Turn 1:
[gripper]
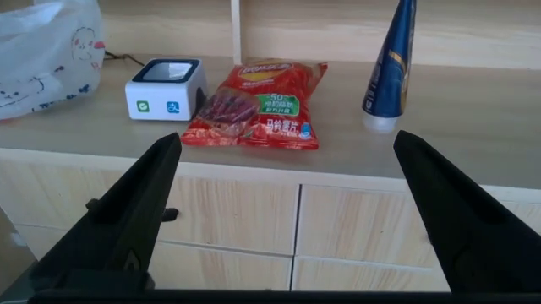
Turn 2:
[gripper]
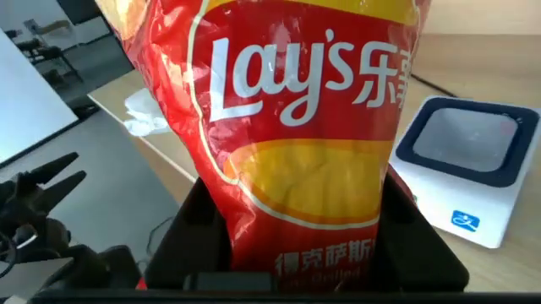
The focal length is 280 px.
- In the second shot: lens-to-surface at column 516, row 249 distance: 21.7 cm
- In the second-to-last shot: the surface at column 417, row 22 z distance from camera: 54.1 cm
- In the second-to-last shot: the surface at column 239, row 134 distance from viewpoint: 33.7 cm
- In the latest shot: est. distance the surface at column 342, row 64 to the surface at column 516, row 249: 25.4 cm
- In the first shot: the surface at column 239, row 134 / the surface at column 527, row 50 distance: 61.9 cm
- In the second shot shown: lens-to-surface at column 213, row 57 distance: 6.1 cm
